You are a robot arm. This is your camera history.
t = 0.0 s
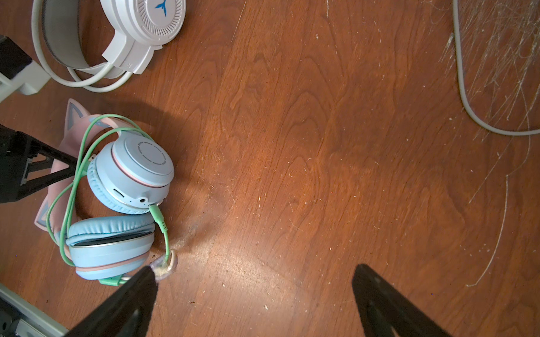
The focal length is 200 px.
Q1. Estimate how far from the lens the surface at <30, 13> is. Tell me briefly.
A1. Approximately 29.0 cm.

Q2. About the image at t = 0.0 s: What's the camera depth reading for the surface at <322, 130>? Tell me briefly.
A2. Its depth is about 24.6 cm.

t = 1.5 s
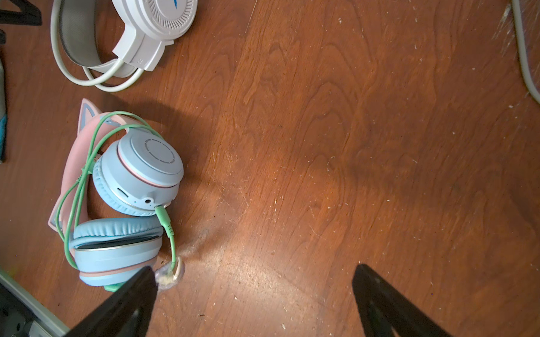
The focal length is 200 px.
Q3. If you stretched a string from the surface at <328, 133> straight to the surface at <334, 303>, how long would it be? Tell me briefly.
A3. Just about 16.3 cm.

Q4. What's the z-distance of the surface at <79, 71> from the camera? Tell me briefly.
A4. The surface at <79, 71> sits about 29.0 cm away.

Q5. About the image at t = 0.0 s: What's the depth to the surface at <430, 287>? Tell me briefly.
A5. 23.3 cm, roughly.

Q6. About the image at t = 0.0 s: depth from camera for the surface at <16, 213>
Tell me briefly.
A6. Estimated at 28.8 cm.

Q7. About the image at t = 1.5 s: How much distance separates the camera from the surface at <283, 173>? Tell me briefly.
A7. Roughly 22.7 cm from the viewpoint.

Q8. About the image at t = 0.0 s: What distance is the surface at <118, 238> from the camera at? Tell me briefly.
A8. Around 19.8 cm.

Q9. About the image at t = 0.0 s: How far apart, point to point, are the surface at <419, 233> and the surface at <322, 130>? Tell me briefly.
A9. I'd say 14.7 cm.

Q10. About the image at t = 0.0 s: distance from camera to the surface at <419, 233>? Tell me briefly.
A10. Around 23.5 cm.

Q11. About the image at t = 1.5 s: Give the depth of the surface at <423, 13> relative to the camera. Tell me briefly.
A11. Roughly 21.0 cm from the viewpoint.

